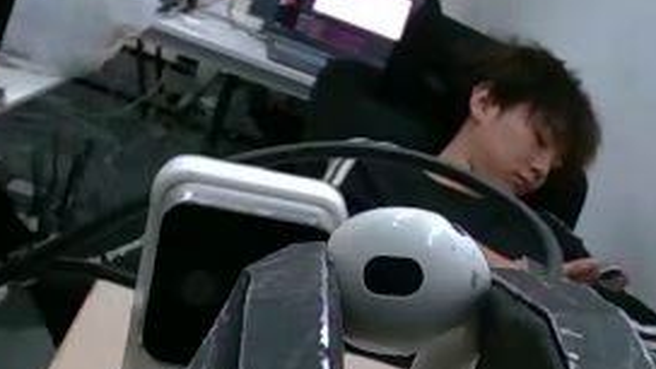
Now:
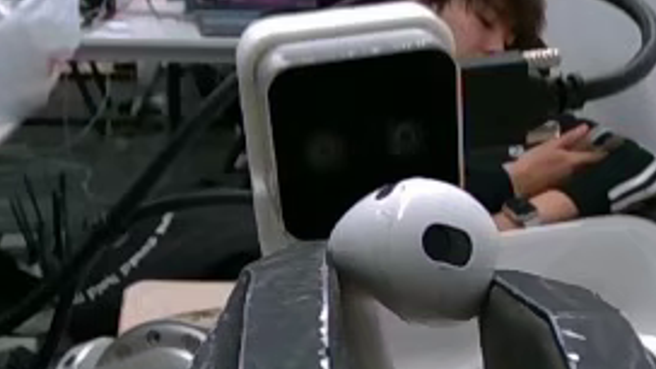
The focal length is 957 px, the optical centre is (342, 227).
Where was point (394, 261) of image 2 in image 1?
moved
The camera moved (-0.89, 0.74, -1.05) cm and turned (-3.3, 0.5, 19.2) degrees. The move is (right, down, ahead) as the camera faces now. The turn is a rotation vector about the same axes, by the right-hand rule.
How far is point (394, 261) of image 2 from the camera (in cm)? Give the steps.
Match in image 1: it moved, so can't triangulate
Depth by eye ≈ 9.5 cm
